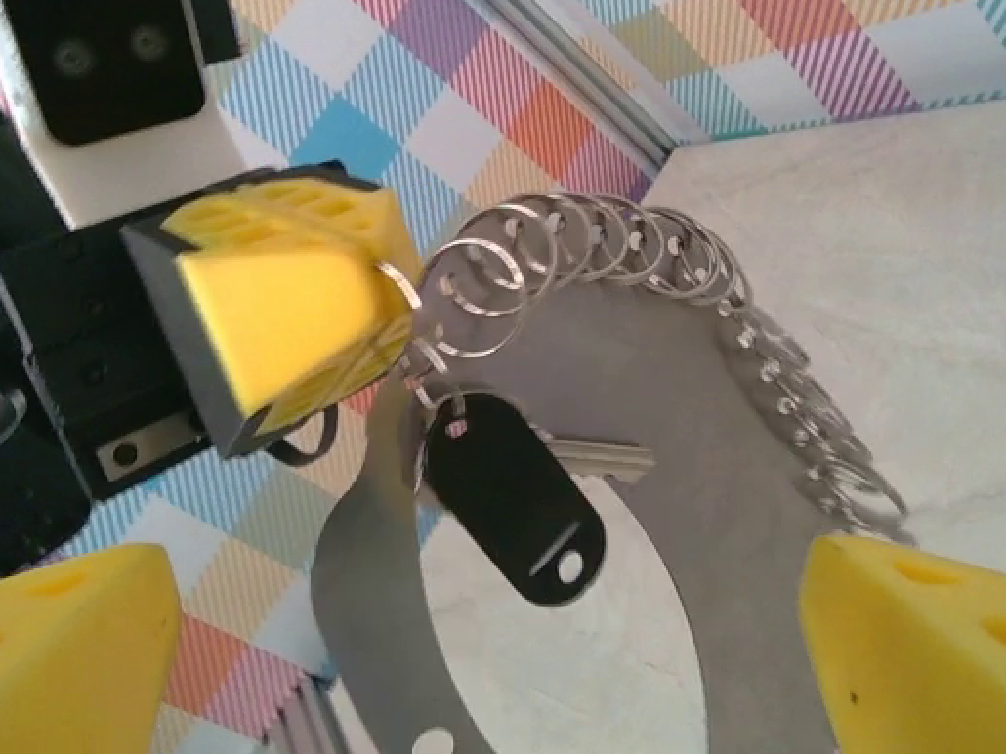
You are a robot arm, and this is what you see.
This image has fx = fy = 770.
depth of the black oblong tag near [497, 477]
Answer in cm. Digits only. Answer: 14.1
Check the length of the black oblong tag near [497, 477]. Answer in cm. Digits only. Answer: 4.5
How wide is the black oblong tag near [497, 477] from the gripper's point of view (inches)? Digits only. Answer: 0.8
